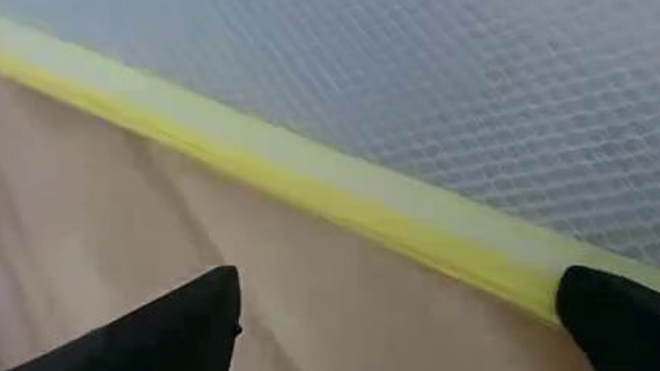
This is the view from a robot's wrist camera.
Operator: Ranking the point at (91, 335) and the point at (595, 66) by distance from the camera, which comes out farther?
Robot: the point at (595, 66)
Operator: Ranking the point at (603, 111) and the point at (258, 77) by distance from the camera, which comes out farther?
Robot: the point at (258, 77)
